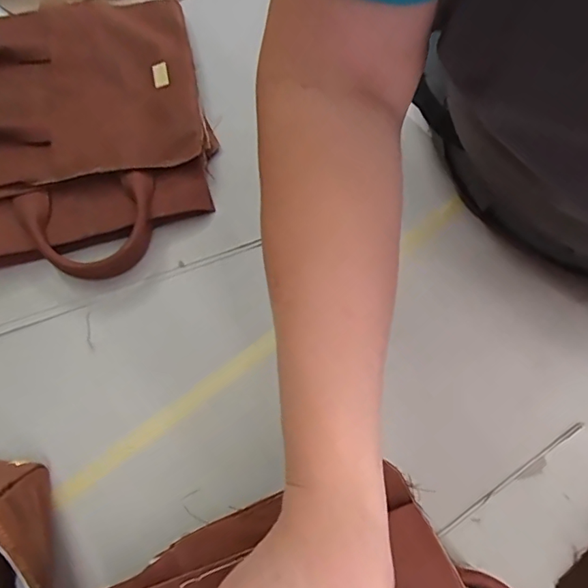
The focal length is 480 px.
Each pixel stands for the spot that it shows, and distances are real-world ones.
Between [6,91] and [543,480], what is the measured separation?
63.4 cm

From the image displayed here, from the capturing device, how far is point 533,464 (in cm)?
39.9

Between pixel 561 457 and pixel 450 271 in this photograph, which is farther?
pixel 450 271

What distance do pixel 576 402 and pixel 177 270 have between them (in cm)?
37.5

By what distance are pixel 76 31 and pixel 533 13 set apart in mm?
519

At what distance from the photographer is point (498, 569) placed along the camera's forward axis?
0.37 m

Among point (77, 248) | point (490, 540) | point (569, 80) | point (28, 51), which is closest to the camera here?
point (569, 80)

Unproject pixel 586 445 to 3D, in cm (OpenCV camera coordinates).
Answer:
(23.8, 12.4, 40.3)

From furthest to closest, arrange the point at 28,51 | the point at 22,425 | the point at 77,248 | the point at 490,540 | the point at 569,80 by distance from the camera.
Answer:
the point at 28,51 → the point at 77,248 → the point at 22,425 → the point at 490,540 → the point at 569,80

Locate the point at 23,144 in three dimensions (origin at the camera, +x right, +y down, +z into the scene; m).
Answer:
(-0.288, -0.159, 0.506)

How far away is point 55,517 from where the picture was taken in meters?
0.36

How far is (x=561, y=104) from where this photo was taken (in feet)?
0.72

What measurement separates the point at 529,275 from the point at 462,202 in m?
0.09

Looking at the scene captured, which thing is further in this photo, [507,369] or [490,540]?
[507,369]

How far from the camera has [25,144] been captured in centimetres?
50.6

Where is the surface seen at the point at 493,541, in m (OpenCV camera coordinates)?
(0.155, 0.194, 0.377)

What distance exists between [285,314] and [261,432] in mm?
219

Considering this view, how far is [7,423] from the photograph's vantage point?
421mm

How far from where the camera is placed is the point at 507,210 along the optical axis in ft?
1.43

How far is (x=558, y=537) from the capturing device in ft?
1.24

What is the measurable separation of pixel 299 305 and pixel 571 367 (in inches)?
12.37

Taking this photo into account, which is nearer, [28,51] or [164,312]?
[164,312]

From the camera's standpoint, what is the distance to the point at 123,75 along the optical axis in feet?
1.71
